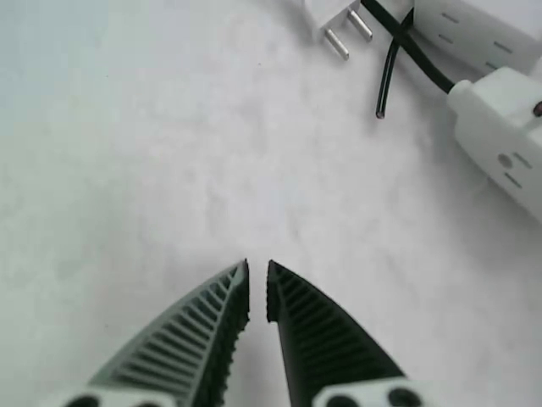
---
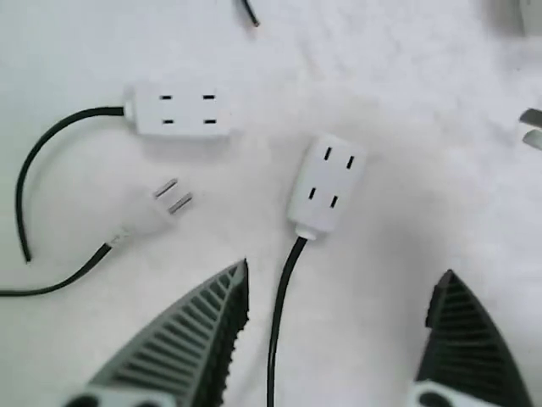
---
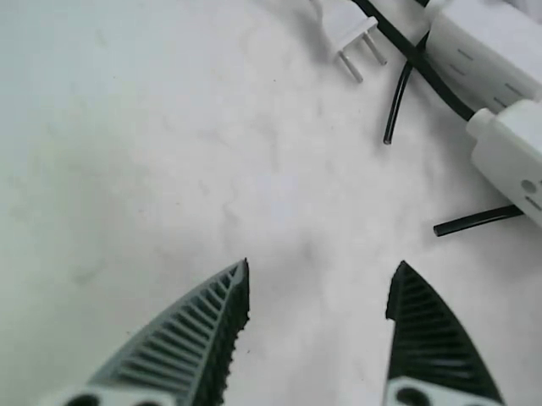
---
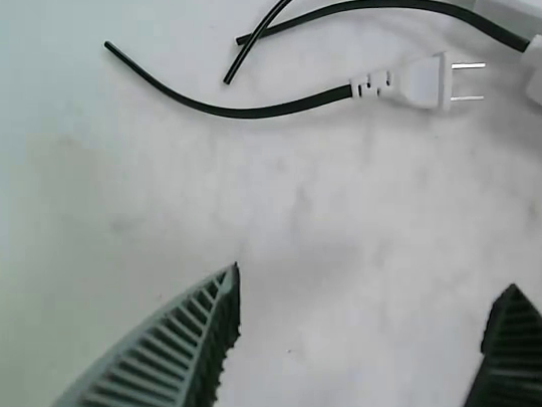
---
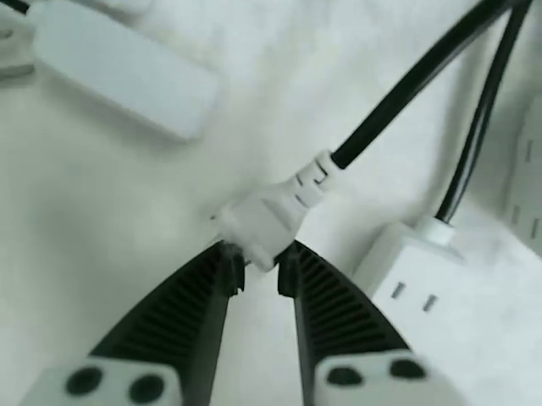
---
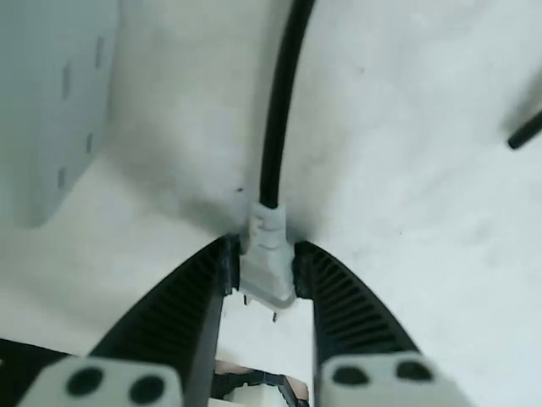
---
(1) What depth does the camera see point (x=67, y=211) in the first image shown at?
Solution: ~17.1 centimeters.
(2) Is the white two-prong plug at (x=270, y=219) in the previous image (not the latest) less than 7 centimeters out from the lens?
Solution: No.
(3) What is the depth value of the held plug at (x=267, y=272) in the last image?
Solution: ~12.0 centimeters.
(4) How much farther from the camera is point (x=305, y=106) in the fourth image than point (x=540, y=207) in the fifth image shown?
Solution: 5.4 centimeters.
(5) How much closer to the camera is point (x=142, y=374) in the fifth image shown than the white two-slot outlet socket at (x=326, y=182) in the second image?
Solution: 12.3 centimeters.
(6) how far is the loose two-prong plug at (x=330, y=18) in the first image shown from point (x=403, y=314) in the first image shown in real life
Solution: ~11.8 centimeters.
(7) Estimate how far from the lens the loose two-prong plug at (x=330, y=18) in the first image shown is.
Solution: ~15.8 centimeters.
